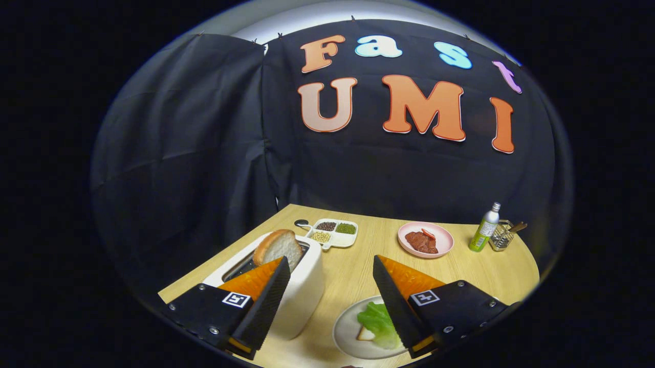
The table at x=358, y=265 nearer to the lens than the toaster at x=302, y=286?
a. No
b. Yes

a

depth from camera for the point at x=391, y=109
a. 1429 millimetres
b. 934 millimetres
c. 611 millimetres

c

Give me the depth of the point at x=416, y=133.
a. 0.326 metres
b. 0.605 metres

b

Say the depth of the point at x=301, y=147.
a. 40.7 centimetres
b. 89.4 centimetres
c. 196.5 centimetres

b

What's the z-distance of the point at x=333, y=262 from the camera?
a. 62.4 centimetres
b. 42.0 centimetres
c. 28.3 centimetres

b

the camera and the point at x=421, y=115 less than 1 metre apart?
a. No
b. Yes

b

